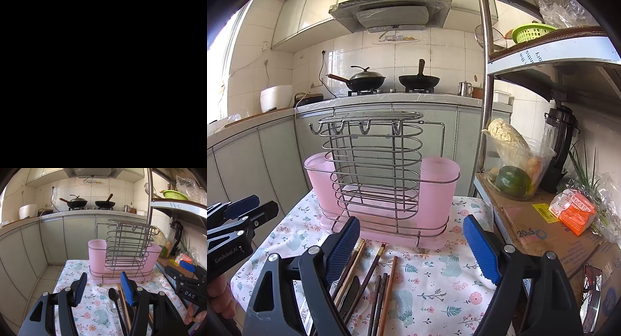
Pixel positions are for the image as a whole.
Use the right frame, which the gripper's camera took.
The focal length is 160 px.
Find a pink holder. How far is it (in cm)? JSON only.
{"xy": [434, 191], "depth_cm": 22.0}
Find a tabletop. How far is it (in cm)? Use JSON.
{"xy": [440, 290], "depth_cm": 20.5}
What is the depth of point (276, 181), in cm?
77.9
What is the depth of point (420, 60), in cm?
71.6
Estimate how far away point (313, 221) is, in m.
0.33
